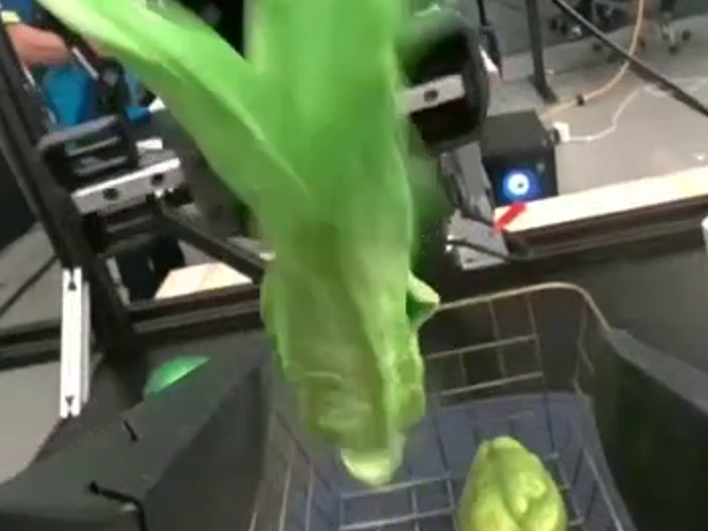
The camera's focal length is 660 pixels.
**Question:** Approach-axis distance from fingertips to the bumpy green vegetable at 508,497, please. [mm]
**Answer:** 192 mm.

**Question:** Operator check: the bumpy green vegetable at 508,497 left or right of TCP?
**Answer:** Right.

